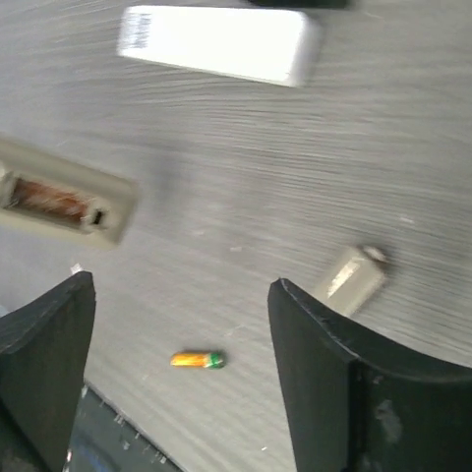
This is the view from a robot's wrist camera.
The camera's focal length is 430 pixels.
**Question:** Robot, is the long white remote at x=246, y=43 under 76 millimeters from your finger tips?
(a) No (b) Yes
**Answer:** a

